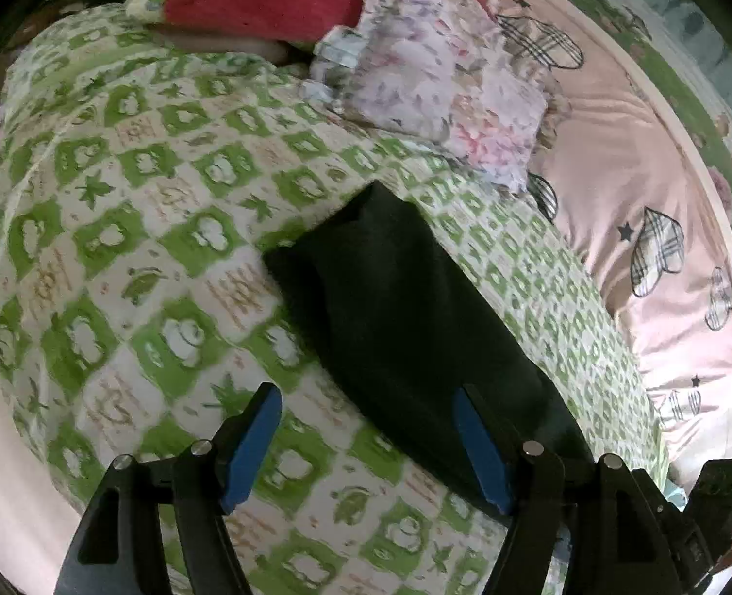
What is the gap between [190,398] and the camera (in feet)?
0.379

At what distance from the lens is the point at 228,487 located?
0.192ft

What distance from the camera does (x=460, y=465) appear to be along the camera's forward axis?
158 mm

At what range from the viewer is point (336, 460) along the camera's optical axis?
13.9cm

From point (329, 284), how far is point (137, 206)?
0.421 feet

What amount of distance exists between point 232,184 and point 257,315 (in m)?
0.096

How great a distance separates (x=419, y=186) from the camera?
1.060 feet

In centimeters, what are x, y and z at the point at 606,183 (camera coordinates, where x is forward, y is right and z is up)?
(40.6, 46.1, 22.5)

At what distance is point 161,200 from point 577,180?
63.4 cm

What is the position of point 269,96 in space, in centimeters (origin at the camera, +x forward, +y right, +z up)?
(24.8, -9.9, 20.9)

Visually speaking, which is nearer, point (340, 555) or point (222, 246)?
point (340, 555)

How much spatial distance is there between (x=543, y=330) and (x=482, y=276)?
126mm

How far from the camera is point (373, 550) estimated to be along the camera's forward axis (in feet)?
0.393

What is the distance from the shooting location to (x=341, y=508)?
0.414ft

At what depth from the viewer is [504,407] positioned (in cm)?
20.1

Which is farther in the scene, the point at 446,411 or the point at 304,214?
the point at 304,214

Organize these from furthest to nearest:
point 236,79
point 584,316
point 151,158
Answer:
point 584,316 > point 236,79 > point 151,158

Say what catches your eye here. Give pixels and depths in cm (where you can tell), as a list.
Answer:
- bed (130,236): 12.5 cm
- pants (402,322)
- blanket (257,7)
- floral pillow (436,84): 29.6 cm
